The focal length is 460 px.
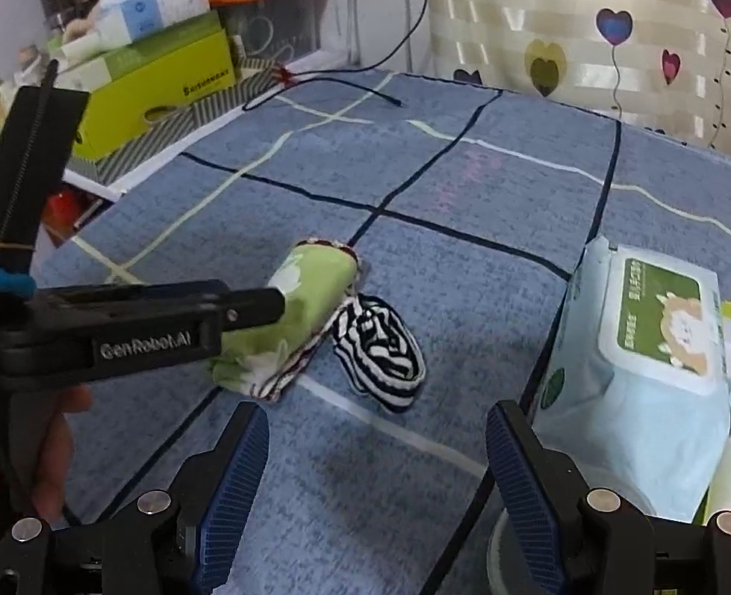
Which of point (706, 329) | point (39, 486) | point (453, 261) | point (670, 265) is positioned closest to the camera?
point (39, 486)

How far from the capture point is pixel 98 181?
1.575 feet

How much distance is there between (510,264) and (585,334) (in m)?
0.117

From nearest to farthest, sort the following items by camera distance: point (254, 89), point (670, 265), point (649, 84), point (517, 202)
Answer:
point (670, 265), point (517, 202), point (649, 84), point (254, 89)

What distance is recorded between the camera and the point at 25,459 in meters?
0.135

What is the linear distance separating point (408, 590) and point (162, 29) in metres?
0.647

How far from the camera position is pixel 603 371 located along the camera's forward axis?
7.01 inches

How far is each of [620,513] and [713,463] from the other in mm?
142

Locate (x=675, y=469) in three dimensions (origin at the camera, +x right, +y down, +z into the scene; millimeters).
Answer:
(135, 76, 157)

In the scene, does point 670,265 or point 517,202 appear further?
point 517,202

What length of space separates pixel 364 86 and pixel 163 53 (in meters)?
0.283

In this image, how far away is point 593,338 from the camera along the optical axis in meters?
0.193

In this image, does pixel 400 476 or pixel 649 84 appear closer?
pixel 400 476

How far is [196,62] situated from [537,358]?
1.979ft

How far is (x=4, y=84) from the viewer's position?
71.8 centimetres

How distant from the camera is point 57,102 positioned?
11.8 centimetres

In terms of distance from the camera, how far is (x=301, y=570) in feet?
0.626

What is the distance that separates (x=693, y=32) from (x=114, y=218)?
72.1cm

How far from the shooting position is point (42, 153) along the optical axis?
0.386ft

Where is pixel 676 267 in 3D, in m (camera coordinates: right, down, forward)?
(0.180, -0.017, 0.222)

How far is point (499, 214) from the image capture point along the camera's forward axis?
0.358 meters

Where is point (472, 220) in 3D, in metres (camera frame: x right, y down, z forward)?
(0.085, -0.061, 0.356)

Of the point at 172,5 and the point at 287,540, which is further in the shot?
the point at 172,5
